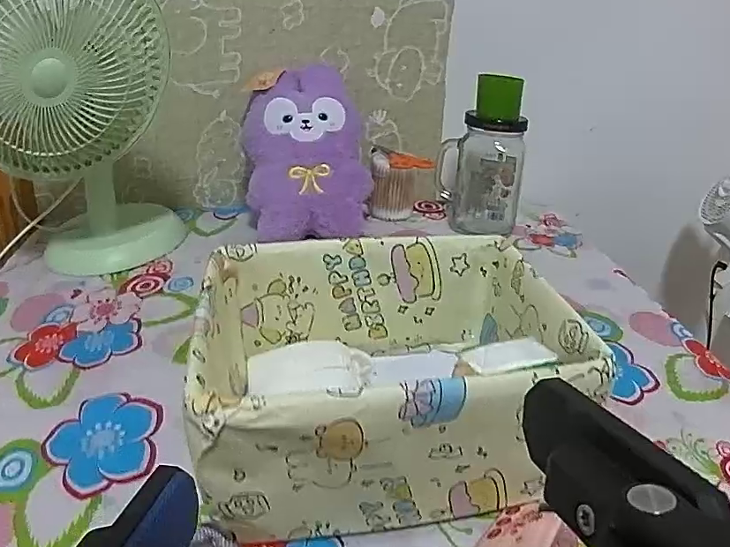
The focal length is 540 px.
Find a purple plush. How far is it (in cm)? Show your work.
Location: (303, 127)
Opposite edges: (249, 157), (358, 148)
Span in pixels = sqrt((358 - 249)^2 + (157 - 148)^2) = 109 px
Real span ≈ 12.1 cm
Depth = focal length * real span / span in pixels = 540 * 12.1 / 109 = 59.9 cm
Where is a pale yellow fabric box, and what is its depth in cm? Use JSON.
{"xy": [283, 466], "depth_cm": 22.0}
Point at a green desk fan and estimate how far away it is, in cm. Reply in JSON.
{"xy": [63, 51], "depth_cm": 34.4}
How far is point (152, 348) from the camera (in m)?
0.391
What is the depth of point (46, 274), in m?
0.487
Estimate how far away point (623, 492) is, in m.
0.066
